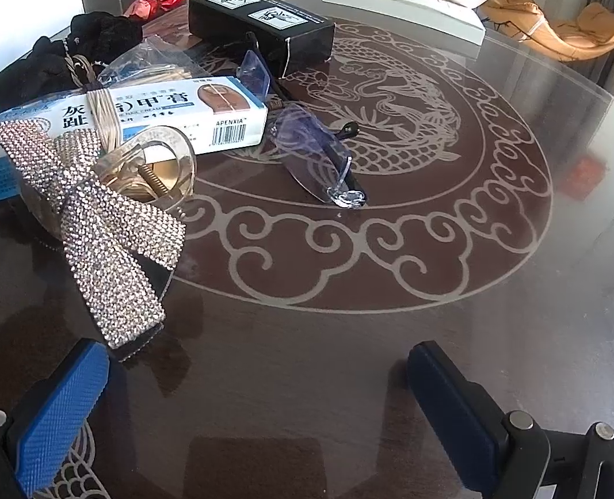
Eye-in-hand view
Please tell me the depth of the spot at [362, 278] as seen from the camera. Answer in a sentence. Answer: Relative to the camera, the spot at [362, 278] sits at a depth of 13.9 cm.
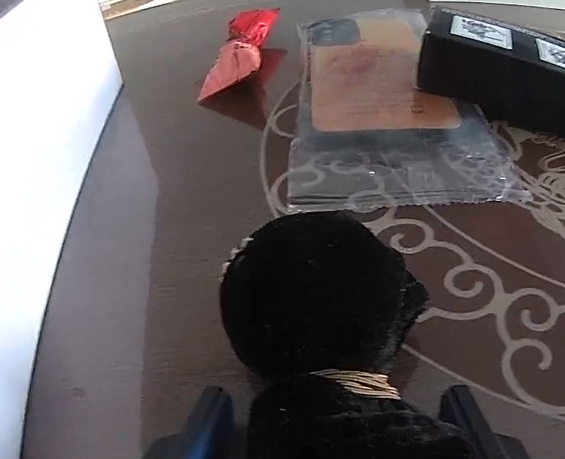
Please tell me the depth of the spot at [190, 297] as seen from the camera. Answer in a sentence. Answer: Relative to the camera, the spot at [190, 297] sits at a depth of 17.2 cm.
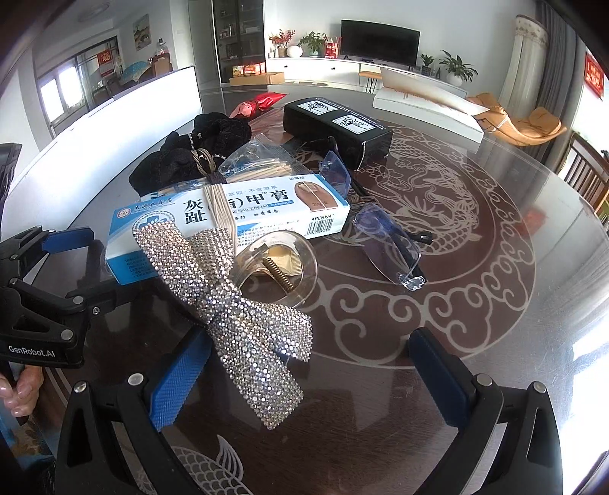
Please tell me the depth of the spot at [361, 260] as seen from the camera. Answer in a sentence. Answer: Relative to the camera, the spot at [361, 260] sits at a depth of 14.4 cm.
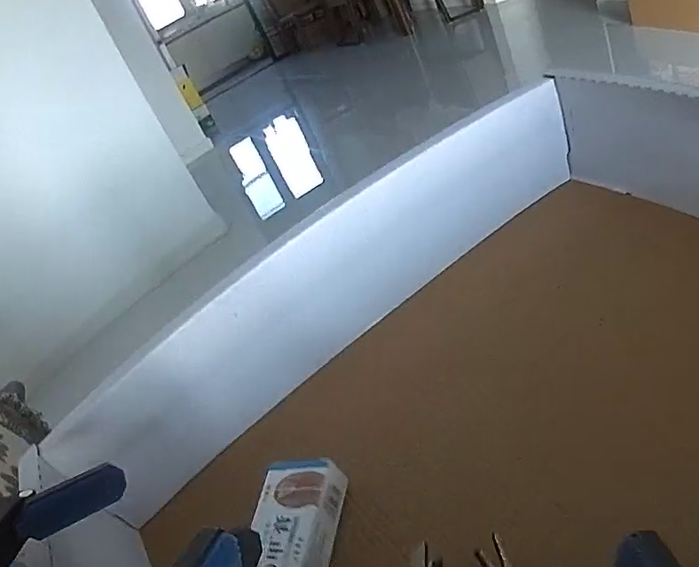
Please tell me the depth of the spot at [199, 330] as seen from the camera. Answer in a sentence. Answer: Relative to the camera, the spot at [199, 330] sits at a depth of 31.5 cm.
